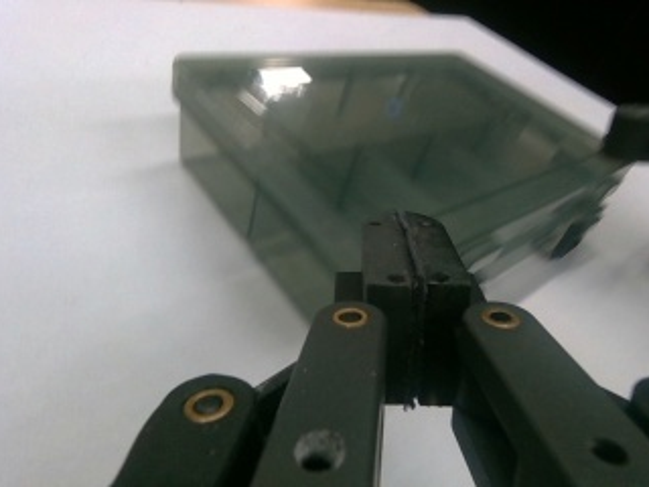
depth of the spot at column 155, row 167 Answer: Close to 0.199 m.
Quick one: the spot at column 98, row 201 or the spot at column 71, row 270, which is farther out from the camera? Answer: I'd go with the spot at column 98, row 201.
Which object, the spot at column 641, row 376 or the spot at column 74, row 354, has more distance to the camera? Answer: The spot at column 641, row 376 is more distant.
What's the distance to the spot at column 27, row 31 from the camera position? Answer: It's roughly 0.253 m from the lens.
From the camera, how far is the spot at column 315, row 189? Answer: The spot at column 315, row 189 sits about 0.148 m away.
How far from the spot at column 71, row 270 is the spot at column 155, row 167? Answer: Straight line: 0.065 m.
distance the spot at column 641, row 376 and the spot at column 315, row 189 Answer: Looks like 0.166 m.
